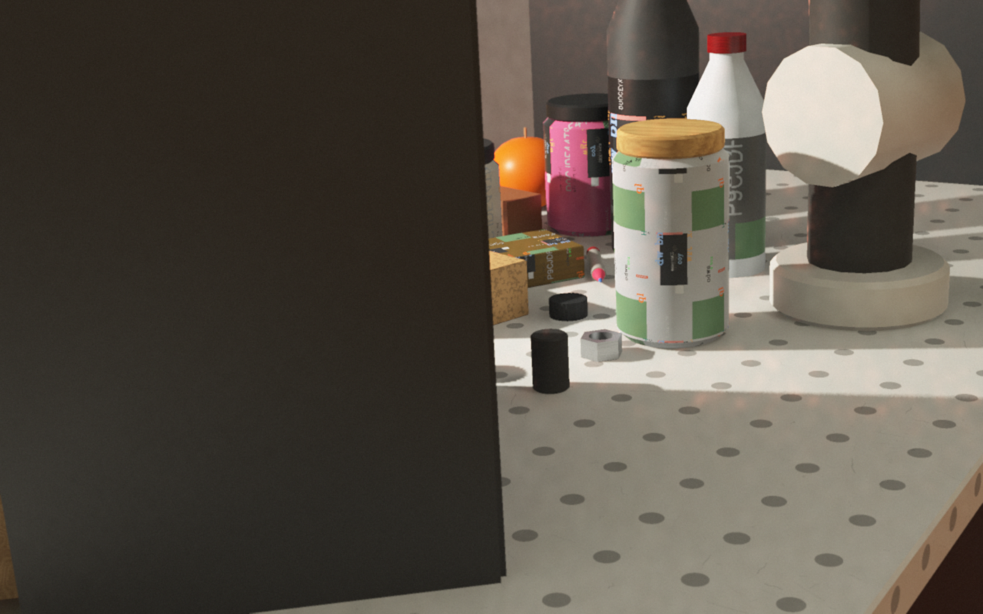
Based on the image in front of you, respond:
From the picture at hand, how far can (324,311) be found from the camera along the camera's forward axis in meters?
0.565

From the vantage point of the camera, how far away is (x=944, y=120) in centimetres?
92.5

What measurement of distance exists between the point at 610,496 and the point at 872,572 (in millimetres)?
144

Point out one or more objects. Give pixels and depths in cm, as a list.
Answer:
- cylinder [550, 361]: 83.3 cm
- jar [577, 165]: 118.5 cm

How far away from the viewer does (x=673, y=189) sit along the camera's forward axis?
2.859ft

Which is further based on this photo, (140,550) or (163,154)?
(140,550)

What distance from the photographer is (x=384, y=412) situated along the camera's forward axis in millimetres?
583

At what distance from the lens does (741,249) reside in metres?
1.056

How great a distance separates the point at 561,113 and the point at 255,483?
66.9cm

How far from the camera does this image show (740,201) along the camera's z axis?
104.4cm

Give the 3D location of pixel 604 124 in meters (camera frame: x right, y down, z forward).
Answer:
(0.099, -0.160, 1.177)

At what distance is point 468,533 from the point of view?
0.606 metres

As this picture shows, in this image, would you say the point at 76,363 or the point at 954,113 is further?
the point at 954,113

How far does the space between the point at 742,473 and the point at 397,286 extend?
24.8cm

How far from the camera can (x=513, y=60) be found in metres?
4.962

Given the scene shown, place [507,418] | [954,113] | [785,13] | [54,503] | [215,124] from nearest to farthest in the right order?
[215,124], [54,503], [507,418], [954,113], [785,13]

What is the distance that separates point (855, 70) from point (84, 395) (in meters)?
0.550

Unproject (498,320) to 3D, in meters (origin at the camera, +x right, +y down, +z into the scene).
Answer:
(0.005, 0.010, 0.979)
